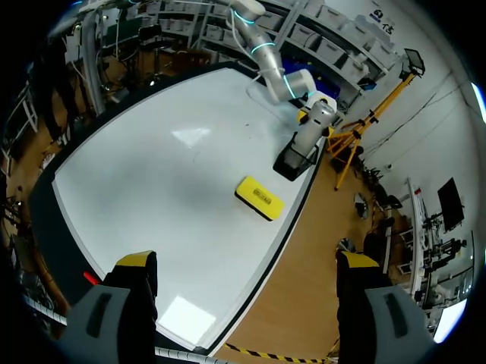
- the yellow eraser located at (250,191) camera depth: 34.9 centimetres.
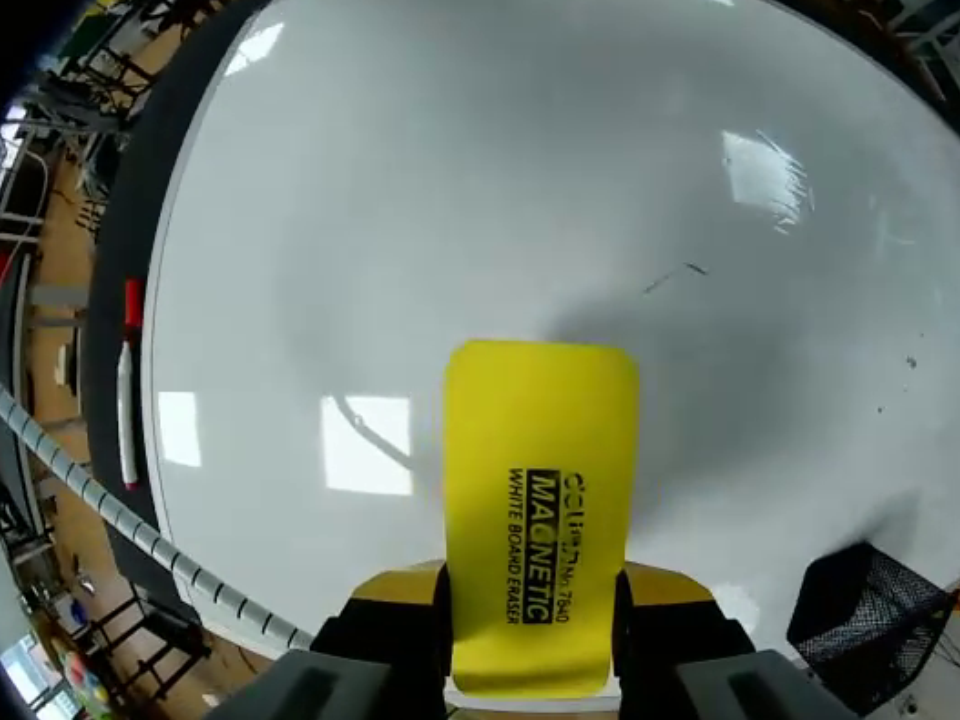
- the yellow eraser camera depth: 8.8 centimetres.
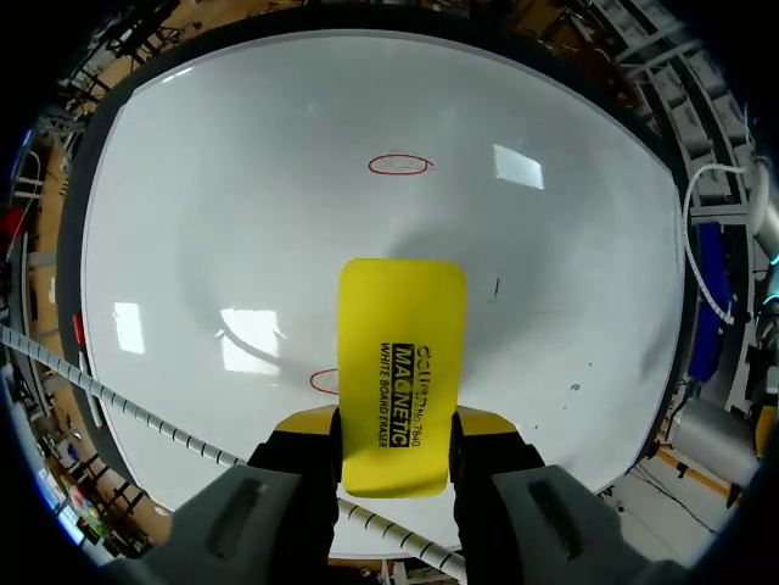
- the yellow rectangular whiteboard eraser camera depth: 9.1 centimetres.
